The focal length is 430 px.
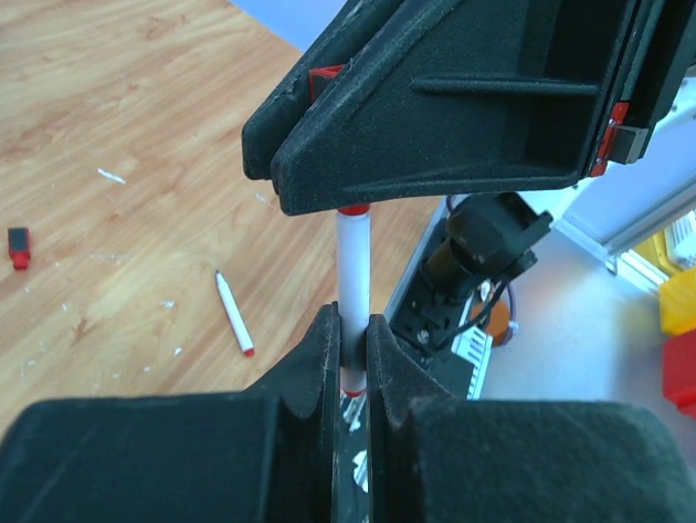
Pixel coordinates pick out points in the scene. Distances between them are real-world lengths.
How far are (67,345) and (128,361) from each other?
0.043m

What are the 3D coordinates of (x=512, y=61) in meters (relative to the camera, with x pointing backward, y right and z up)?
(-0.100, 0.038, 0.047)

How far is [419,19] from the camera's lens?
8.3cm

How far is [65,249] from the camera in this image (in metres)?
0.358

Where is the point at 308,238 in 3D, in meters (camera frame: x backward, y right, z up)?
(-0.469, -0.042, 0.025)

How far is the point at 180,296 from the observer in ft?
1.233

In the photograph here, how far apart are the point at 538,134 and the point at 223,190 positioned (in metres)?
0.392

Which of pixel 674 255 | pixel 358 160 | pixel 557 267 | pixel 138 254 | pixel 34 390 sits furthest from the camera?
pixel 674 255

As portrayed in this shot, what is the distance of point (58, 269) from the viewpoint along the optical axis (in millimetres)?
347

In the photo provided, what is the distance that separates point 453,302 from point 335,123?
0.417 metres

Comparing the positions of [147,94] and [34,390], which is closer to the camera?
[34,390]

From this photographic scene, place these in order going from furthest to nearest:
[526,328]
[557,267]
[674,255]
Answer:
1. [674,255]
2. [557,267]
3. [526,328]

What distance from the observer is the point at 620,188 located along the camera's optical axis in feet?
2.124

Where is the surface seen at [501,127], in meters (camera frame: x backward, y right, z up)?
(-0.106, 0.038, 0.033)

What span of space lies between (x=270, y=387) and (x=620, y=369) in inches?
24.41

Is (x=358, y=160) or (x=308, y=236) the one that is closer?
(x=358, y=160)

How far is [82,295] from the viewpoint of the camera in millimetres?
344

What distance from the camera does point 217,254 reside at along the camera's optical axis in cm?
41.2

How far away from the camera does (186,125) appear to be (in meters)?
0.484

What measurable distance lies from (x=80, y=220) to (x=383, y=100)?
1.238ft

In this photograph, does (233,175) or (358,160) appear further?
(233,175)

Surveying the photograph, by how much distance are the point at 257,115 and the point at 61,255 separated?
1.109 ft

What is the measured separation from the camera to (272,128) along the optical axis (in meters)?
0.096
